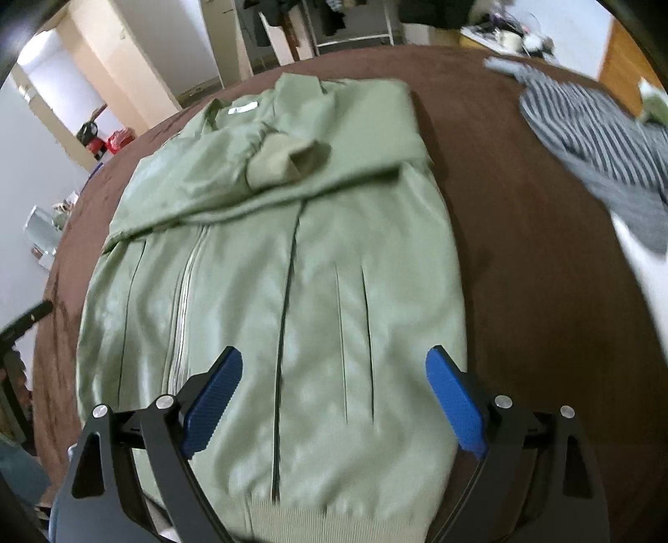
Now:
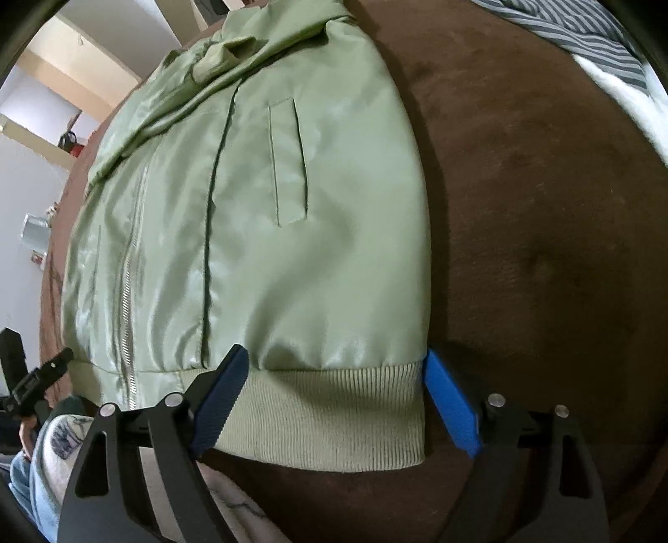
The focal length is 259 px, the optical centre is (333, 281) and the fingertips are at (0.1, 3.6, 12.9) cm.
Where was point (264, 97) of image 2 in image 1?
[331, 253]
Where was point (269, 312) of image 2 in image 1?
[336, 483]
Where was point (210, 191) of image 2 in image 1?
[278, 363]
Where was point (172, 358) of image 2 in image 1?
[239, 488]
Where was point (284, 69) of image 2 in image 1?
[353, 216]
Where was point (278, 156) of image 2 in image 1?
[347, 346]
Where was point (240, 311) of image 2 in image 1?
[311, 478]
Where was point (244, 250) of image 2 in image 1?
[313, 433]
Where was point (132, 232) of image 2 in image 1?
[174, 348]
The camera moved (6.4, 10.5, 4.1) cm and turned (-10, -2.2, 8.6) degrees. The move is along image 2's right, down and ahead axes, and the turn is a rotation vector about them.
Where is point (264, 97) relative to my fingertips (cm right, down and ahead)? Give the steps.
In image 1: (331, 253)
Lens distortion: too large to triangulate
Depth by eye ≈ 18.9 cm
Right of the camera ≈ -6.4 cm
Down from the camera ≈ -17.1 cm
From the fingertips = (right, down, depth) - fingertips = (-6.4, -17.1, 18.9) - (0.1, 3.6, 12.9) = (-6.5, -20.7, 6.0) cm
Is that point where the fingertips would close? no
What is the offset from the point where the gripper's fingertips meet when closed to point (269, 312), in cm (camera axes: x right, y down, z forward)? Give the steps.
In image 1: (336, 483)
Lens distortion: too large to triangulate
Depth by eye ≈ 13.6 cm
Right of the camera = (x - centre x) · depth / focal length = (269 - 333) · 13.6 / 259 = -3.4 cm
Down from the camera = (y - centre y) · depth / focal length = (312 - 281) · 13.6 / 259 = 1.6 cm
From the fingertips = (right, down, depth) - fingertips = (-3.4, 1.6, 13.6) - (0.1, 3.6, 12.9) = (-3.5, -2.0, 0.7) cm
Is that point where the fingertips would close? maybe
